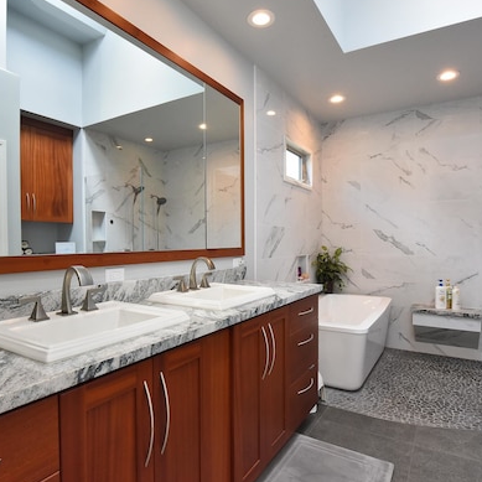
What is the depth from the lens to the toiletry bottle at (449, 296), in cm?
339.3
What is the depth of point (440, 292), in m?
3.409
